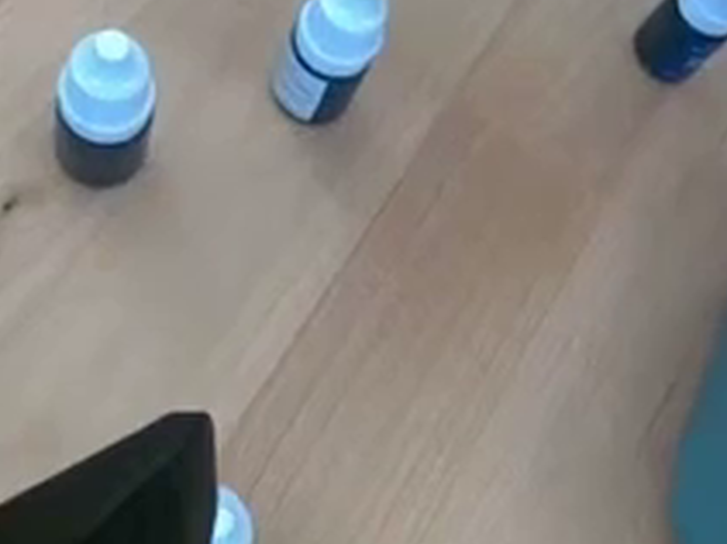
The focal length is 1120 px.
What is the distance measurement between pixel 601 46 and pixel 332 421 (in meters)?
0.13

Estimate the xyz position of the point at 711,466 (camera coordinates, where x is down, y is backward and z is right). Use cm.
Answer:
(4.1, -23.2, 7.4)

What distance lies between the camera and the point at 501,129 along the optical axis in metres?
0.28

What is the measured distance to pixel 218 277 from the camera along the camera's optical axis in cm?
24.7

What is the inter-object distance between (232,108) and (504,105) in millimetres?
68

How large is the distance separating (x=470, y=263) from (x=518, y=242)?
14 mm

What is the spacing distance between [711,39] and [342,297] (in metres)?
0.11

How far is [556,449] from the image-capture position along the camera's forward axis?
0.26 m

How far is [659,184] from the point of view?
0.28 meters

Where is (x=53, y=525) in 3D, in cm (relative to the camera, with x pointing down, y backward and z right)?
(1.8, -8.2, -2.2)

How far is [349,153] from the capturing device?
0.867ft

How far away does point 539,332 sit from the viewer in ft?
0.86

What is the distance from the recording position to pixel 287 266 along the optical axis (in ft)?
0.83

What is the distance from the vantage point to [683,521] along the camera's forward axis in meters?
0.25

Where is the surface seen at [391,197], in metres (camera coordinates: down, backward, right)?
(-0.017, -0.263, 0.007)

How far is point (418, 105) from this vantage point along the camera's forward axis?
0.27m

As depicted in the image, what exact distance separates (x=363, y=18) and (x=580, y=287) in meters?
0.09

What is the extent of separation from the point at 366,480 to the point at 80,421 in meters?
0.06
